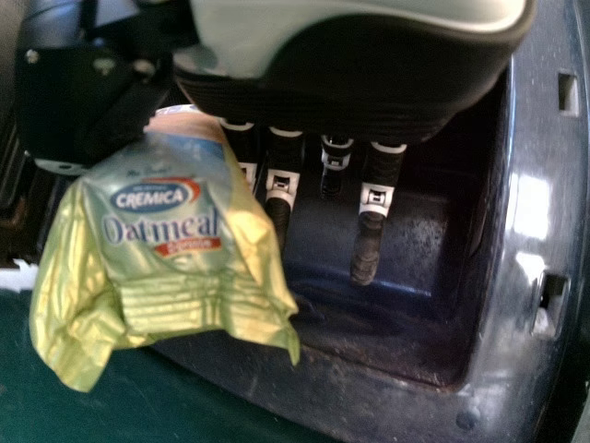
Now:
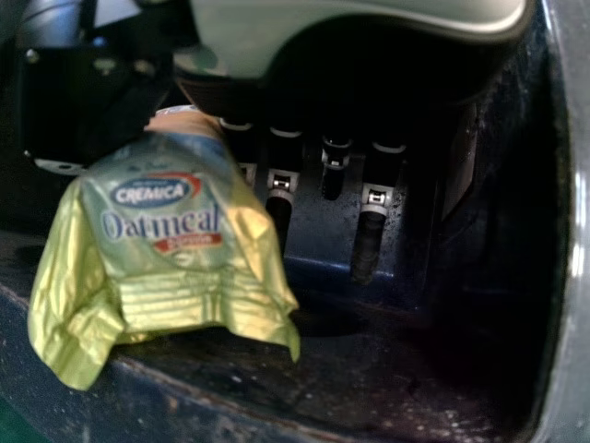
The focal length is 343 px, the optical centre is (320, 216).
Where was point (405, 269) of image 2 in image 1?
[441, 291]
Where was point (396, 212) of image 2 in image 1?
[437, 242]
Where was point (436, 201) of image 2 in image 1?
[469, 237]
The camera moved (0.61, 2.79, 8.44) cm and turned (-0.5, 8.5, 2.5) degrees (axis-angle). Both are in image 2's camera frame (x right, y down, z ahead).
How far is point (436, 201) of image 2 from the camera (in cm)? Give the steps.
Match in image 1: (469, 237)
Lens distortion: too large to triangulate
Depth by eye: about 31.4 cm
